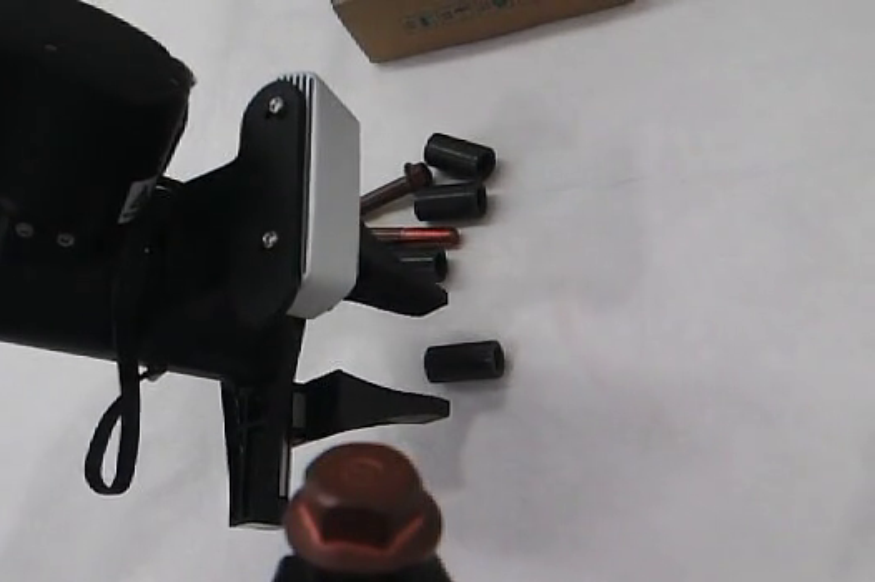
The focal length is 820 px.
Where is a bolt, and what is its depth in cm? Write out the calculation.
Pixel: (363, 516)
Edges: (288, 509), (438, 509)
Size in the image = 438 - 288 = 150 px
Real size ≈ 1.8 cm
Distance from the camera = focal length * real size / size in the image = 820 * 1.8 / 150 = 9.8 cm
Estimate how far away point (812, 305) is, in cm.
32.5
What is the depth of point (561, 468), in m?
0.350
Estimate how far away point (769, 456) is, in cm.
31.4
